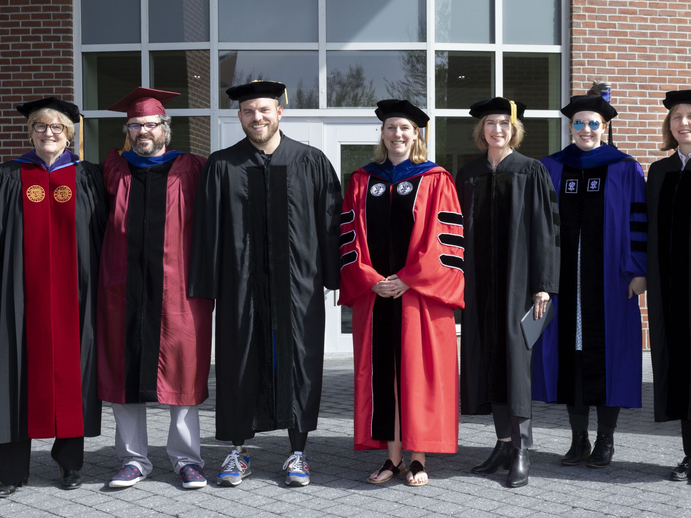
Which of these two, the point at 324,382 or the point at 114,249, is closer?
the point at 114,249

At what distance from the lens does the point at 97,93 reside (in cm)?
859

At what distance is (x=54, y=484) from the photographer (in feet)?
14.8

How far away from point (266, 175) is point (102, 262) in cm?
102

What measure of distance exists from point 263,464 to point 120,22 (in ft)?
18.0

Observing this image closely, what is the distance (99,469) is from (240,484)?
92 centimetres

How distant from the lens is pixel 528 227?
450 cm

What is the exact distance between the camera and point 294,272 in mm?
4531

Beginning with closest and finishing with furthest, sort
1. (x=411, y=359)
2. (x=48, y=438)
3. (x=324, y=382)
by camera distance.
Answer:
(x=411, y=359)
(x=48, y=438)
(x=324, y=382)

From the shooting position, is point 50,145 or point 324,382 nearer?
point 50,145

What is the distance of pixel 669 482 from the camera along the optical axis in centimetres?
436

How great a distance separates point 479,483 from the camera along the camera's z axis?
4407mm

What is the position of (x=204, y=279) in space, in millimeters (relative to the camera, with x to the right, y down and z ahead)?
(-766, 110, 4475)

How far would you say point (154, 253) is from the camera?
175 inches

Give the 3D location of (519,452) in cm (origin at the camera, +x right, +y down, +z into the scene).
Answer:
(94, 105, 441)

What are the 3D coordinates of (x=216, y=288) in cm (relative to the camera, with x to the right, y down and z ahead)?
(-70, 16, 449)

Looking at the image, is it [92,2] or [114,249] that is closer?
[114,249]

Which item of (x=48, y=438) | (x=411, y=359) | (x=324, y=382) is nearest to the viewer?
(x=411, y=359)

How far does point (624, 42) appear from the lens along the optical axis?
8.47 metres

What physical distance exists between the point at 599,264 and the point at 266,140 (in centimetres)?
205

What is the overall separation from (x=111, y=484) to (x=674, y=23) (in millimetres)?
7234

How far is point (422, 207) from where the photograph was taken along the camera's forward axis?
14.5 ft

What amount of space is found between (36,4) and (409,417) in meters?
6.30
